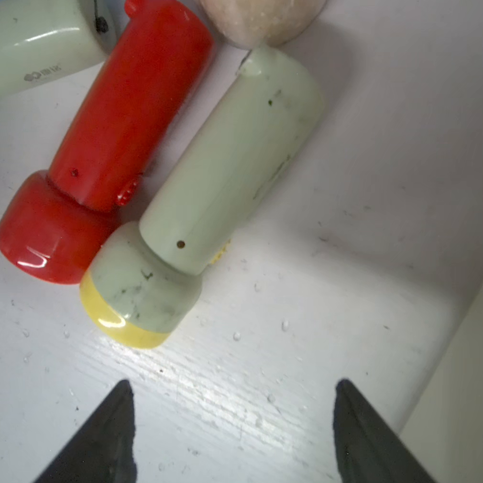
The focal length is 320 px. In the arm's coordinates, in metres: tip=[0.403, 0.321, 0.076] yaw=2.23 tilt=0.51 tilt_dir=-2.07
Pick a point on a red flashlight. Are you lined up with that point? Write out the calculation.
Red flashlight: pixel (60, 219)
Going straight down, the gripper lands at: (264, 326)
Error right in the image ≈ -0.081 m
Error up in the image ≈ 0.047 m
Image right, in the arm's axes = (cos(yaw), sin(yaw)) = (cos(2.23), sin(2.23)) = (-0.612, 0.790)
Image up, in the arm's axes = (-sin(yaw), cos(yaw)) = (-0.790, -0.612)
Move = error right · image right + error up · image up = -0.081 · (-0.612, 0.790) + 0.047 · (-0.790, -0.612) = (0.012, -0.093) m
Target = tip + move = (0.403, 0.321) + (0.012, -0.093) = (0.415, 0.228) m
Length of the move = √(0.012² + (-0.093)²) = 0.094 m
Lined up (within 0.02 m)? 0.094 ≥ 0.02, so no
